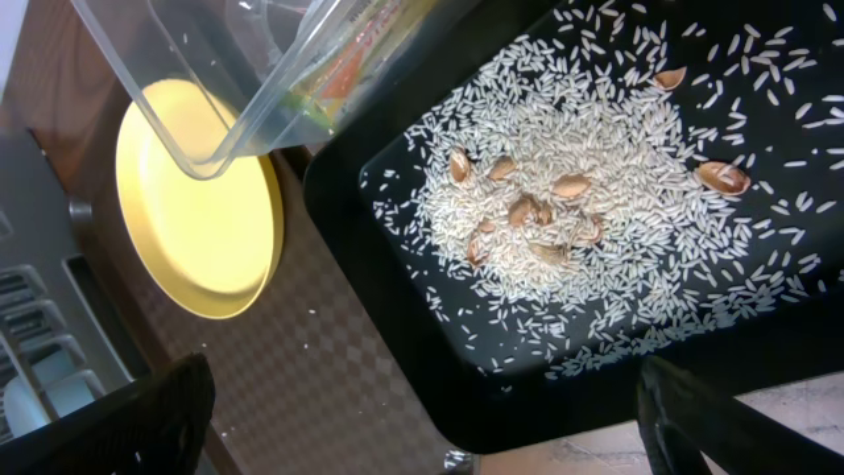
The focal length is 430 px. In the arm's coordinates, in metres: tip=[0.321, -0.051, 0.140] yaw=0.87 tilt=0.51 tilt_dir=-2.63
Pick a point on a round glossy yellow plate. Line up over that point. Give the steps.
Round glossy yellow plate: pixel (206, 224)
Where the gripper would land: (550, 240)
Gap right in the picture ≈ -0.275 m
Gap up in the picture ≈ -0.024 m, ignoring height (the point only appears above the landing spot because of the viewpoint)
Picture right, in the arm's axes = (cos(yaw), sin(yaw)) = (cos(0.87), sin(0.87)) = (0.645, 0.764)
Picture up, in the arm's axes = (-sin(yaw), cos(yaw)) = (-0.764, 0.645)
Move = gap right × picture right + gap up × picture up = -0.275 × (0.645, 0.764) + (-0.024) × (-0.764, 0.645) = (-0.159, -0.226) m
New position = tip + move = (0.321, -0.051) + (-0.159, -0.226) = (0.162, -0.277) m
Length of the move = √((-0.159)² + (-0.226)²) = 0.276 m
Lined up before the move (within 0.02 m)? 0.276 ≥ 0.02, so no
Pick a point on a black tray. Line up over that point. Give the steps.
Black tray: pixel (778, 348)
Where the gripper would land: (550, 240)
Gap right in the picture ≈ 0.098 m
Gap up in the picture ≈ -0.031 m
Picture right, in the arm's axes = (cos(yaw), sin(yaw)) = (cos(0.87), sin(0.87)) = (0.645, 0.764)
Picture up, in the arm's axes = (-sin(yaw), cos(yaw)) = (-0.764, 0.645)
Move = gap right × picture right + gap up × picture up = 0.098 × (0.645, 0.764) + (-0.031) × (-0.764, 0.645) = (0.087, 0.055) m
New position = tip + move = (0.321, -0.051) + (0.087, 0.055) = (0.408, 0.004) m
Length of the move = √(0.087² + 0.055²) = 0.103 m
Lined up before the move (within 0.02 m)? 0.103 ≥ 0.02, so no
